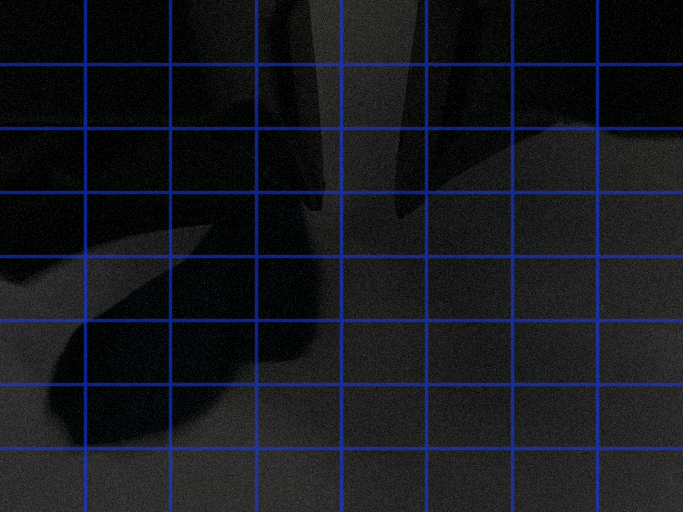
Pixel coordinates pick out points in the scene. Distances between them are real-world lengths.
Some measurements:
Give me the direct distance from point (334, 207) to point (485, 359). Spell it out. Ten centimetres.
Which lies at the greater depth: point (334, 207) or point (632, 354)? Point (334, 207).
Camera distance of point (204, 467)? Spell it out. Seventeen centimetres.
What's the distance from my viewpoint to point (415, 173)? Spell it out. Twelve centimetres.
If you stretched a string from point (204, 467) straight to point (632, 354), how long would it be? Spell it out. Sixteen centimetres.
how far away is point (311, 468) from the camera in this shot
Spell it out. Fifteen centimetres.
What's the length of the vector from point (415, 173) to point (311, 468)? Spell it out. Eleven centimetres.
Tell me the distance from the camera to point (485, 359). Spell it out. Thirteen centimetres.
